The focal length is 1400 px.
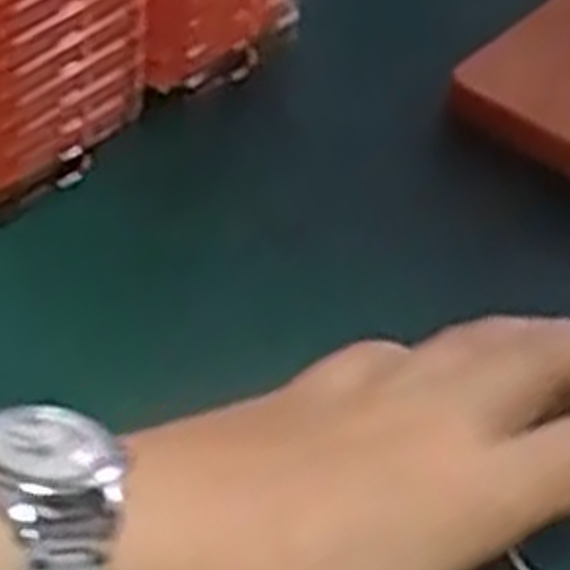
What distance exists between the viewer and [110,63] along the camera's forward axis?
1.451 feet

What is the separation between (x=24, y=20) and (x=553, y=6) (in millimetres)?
216

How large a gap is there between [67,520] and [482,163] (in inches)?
9.88

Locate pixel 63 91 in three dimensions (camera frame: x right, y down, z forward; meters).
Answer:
(-0.068, -0.059, 0.432)

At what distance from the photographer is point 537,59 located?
0.500m

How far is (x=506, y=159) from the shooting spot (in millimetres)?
470

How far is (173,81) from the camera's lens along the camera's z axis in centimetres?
48.2

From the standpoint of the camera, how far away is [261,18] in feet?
1.640

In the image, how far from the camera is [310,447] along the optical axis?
308mm

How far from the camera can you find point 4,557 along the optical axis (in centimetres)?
25.8

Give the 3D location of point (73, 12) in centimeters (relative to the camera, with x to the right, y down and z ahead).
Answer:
(-6.2, -8.0, 41.5)

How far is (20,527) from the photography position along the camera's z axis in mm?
261

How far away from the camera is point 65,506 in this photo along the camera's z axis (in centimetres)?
26.5

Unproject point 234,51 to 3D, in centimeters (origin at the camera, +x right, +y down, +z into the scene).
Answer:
(-1.8, -8.3, 50.0)
